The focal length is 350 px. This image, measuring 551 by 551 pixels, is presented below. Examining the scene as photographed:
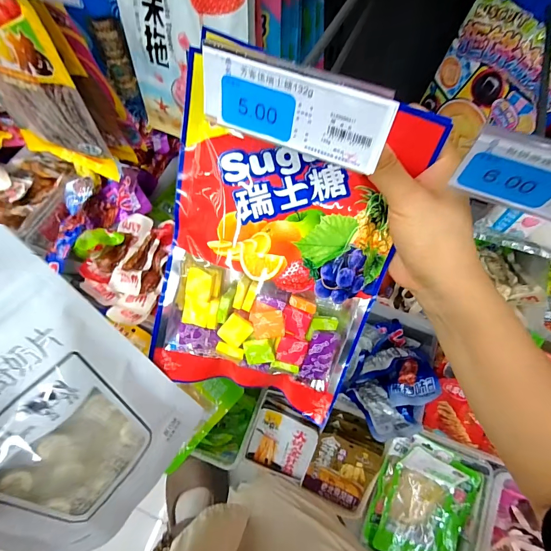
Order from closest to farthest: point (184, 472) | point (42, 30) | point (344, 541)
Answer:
point (42, 30) → point (344, 541) → point (184, 472)

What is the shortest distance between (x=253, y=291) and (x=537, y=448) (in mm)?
236

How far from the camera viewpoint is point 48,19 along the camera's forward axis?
318 millimetres

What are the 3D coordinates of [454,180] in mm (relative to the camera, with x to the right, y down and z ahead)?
(98, -52, 191)

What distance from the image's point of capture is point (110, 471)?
0.274 metres

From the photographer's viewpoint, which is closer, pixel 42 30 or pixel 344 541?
pixel 42 30

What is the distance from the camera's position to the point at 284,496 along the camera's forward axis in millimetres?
497

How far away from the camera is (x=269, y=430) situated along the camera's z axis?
565mm

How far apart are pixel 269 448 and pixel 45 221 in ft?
1.885

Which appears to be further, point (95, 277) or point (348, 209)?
point (95, 277)

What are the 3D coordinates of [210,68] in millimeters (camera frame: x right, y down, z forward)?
(-35, -111, 188)

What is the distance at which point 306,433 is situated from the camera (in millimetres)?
551

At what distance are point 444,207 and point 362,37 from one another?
38.6 cm

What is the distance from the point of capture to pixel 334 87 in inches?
6.76

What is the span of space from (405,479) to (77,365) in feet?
1.660

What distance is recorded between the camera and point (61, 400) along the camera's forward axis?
241 mm

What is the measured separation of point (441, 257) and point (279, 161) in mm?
123

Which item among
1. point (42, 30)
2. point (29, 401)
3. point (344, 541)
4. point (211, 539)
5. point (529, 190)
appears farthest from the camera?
point (344, 541)

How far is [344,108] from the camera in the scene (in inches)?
6.92

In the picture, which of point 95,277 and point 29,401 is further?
point 95,277

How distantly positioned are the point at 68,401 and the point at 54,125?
0.351 meters

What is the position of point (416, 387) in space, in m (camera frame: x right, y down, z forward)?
(0.193, 0.153, 0.478)

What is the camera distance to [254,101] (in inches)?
7.53
